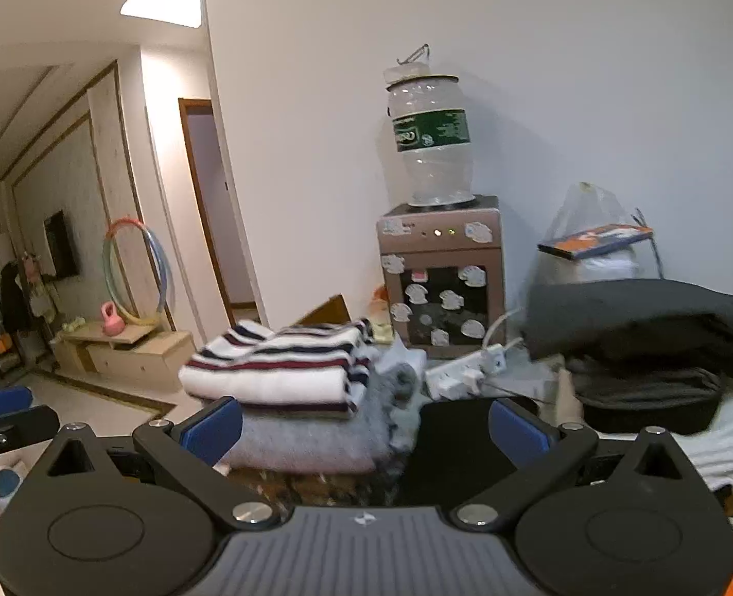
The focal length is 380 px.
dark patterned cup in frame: No.
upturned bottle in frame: Yes.
